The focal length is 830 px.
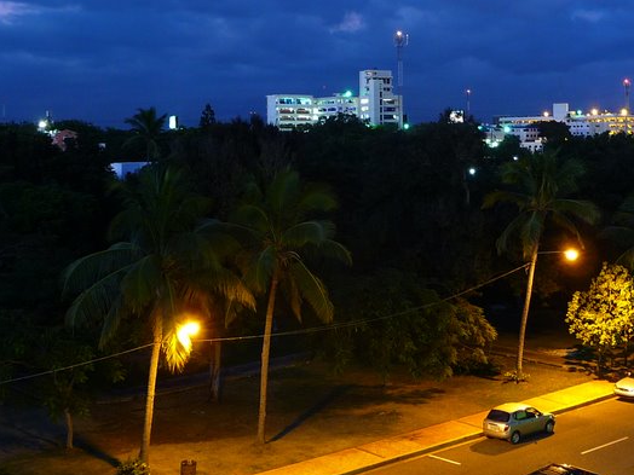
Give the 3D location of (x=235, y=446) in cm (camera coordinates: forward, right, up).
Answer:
(2728, -251, -651)

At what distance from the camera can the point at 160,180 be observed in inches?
949

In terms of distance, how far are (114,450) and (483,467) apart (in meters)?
11.3

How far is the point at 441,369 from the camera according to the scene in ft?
104

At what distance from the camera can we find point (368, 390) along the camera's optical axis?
33945 millimetres

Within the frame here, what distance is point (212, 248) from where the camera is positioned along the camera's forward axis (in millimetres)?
23397

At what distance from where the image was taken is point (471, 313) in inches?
1348

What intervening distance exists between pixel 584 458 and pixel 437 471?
181 inches

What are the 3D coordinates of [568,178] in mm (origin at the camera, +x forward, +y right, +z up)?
(33074, 10184, 2383)

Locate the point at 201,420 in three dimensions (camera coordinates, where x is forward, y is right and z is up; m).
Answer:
(30.44, -3.98, -6.33)

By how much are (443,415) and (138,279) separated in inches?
518

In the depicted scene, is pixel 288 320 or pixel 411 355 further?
pixel 288 320

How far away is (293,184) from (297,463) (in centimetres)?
826

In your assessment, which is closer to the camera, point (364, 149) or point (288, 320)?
point (288, 320)

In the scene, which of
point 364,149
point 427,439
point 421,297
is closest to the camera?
point 427,439

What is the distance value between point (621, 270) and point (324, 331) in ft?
44.4

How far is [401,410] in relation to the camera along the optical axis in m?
31.0

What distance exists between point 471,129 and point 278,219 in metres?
22.8

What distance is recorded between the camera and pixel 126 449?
27.2 m

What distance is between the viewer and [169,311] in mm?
23148

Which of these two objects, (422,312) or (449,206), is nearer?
(422,312)

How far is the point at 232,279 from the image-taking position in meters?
24.5

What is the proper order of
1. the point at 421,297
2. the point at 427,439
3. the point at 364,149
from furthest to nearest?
the point at 364,149, the point at 421,297, the point at 427,439
